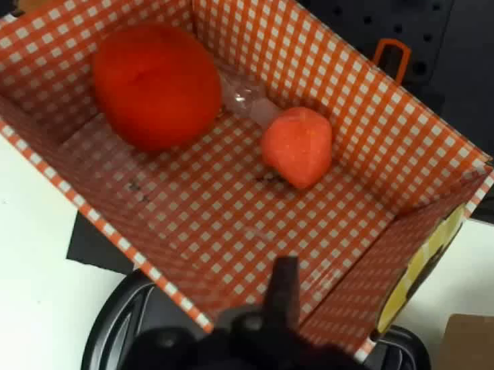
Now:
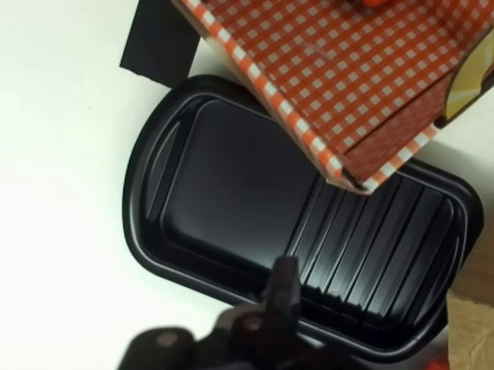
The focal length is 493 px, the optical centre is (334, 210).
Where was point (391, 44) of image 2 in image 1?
[324, 217]
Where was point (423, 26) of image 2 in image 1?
[351, 194]
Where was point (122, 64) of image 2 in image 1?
[68, 257]
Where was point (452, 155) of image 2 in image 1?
hidden
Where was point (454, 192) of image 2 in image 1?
[397, 340]
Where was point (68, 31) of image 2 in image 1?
[11, 232]
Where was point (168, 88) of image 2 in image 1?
[116, 273]
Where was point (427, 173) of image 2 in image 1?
hidden
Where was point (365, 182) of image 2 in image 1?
out of view
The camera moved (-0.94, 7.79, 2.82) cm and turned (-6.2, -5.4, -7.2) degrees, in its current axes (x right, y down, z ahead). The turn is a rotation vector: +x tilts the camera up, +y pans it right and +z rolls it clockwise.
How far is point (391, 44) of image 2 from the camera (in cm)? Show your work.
Match in image 1: (324, 217)
Lens distortion: small
Without the rotation = (324, 217) rotated by (6.2, 5.4, 7.2) degrees = (373, 165)
Disparity in y = 165 - 44 = 121 px
Pixels from centre = 165 - 210 = -45 px
Depth = (focal length * move down - pixels from centre * move ahead) / disparity = (493 * 7.79 - (-45) * 2.82) / 121 = (3840.47 - (-126.9)) / 121 = 3967.37 / 121 = 32.8 cm
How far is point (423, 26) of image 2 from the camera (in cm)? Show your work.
Match in image 1: (351, 194)
Lens distortion: small
Without the rotation = (351, 194) rotated by (6.2, 5.4, 7.2) degrees = (403, 145)
Disparity in y = 145 - 26 = 119 px
Pixels from centre = 145 - 210 = -65 px
Depth = (focal length * move down - pixels from centre * move ahead) / disparity = (493 * 7.79 - (-65) * 2.82) / 119 = (3840.47 - (-183.3)) / 119 = 4023.77 / 119 = 33.8 cm
